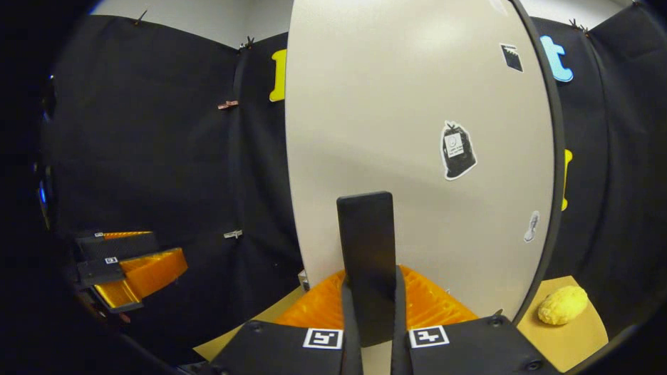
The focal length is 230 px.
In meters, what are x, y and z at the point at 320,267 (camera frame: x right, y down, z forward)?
(-0.011, 0.062, 0.146)

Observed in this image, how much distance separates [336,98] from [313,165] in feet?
0.17

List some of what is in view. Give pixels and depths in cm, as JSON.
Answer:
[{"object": "door", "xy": [397, 117], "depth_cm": 14.2}]

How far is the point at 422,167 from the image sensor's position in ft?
0.49

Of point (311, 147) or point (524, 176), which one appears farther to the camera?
point (524, 176)

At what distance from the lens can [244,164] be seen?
916mm

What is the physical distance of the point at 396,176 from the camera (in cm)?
14.8

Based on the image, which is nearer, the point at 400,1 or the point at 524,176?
the point at 400,1

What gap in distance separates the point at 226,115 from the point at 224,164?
0.796ft

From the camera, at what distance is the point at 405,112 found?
0.467 feet

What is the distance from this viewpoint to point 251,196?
93.1cm

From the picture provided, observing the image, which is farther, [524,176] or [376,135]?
[524,176]

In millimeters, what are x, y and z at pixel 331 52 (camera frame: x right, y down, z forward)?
(-5, -102, 128)

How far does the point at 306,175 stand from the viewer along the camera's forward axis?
13.8cm

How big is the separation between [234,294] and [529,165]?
131.1cm

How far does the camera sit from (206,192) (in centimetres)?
93.7

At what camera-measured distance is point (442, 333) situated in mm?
62

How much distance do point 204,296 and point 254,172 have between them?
2.728 ft
